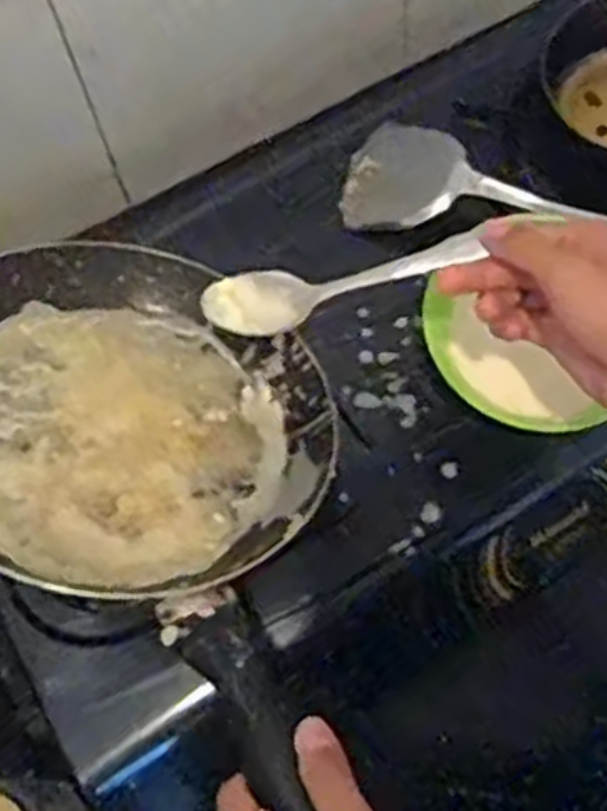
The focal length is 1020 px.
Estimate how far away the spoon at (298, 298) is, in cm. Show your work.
Edge pixels: (202, 313), (486, 256)
Physical span across the line of sight ≈ 15.5 cm
Span in the image = √((486 − 202)² + (313 − 256)²) = 290 px
Depth = focal length × physical span ÷ span in the image = 1020 × 15.5 ÷ 290 = 54.5 cm
